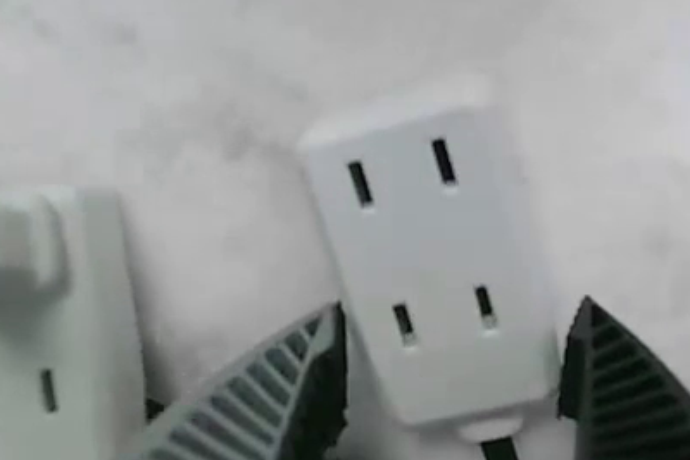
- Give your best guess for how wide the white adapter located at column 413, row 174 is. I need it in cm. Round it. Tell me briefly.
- Around 3 centimeters across.
